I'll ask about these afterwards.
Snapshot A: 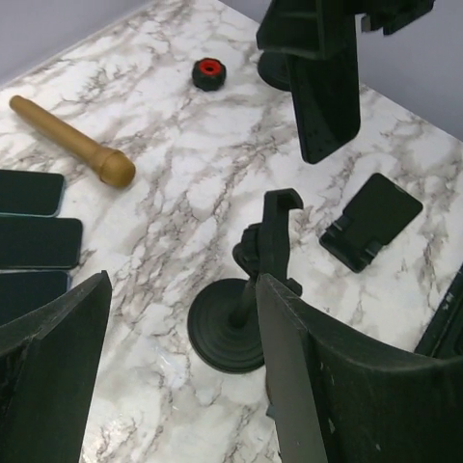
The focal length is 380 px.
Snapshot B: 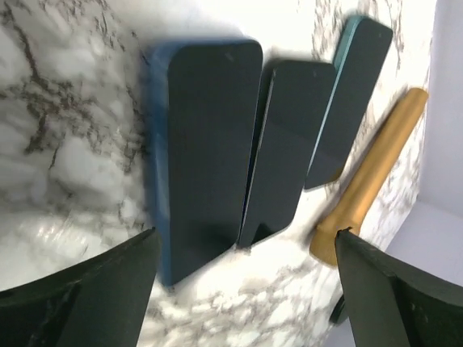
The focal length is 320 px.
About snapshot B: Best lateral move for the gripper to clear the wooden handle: left.
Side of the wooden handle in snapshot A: left.
